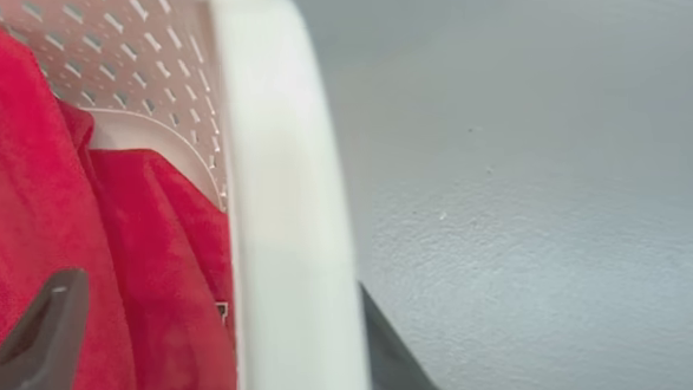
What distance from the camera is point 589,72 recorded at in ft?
0.737

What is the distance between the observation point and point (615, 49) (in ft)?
0.743

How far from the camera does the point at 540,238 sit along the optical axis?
21.3 centimetres

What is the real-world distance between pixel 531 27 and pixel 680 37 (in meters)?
0.048

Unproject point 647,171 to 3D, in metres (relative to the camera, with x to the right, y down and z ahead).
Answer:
(0.097, -0.006, 0.217)

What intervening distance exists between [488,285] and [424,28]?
3.72 inches

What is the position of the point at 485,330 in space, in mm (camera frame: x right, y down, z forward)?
(46, 46, 205)

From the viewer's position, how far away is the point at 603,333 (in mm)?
205

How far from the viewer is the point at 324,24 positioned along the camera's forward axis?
229 millimetres

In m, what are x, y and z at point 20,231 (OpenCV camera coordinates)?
(-0.077, 0.008, 0.126)

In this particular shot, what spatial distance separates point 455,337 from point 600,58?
0.108 metres

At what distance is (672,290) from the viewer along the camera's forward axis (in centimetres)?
20.8

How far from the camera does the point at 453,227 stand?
0.214m

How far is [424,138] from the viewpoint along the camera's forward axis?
220 mm

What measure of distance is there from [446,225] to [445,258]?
0.012 m

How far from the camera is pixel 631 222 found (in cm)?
21.3
